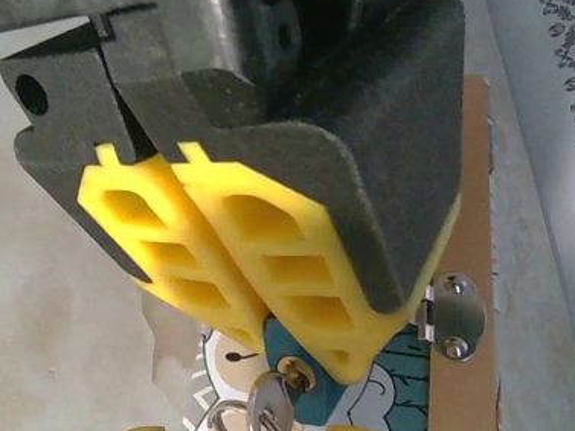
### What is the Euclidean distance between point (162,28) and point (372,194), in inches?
1.2in.

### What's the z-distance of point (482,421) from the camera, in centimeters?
12.8cm.

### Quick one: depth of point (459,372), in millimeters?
133mm.

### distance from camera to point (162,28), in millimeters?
61mm.

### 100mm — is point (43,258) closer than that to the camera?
No.

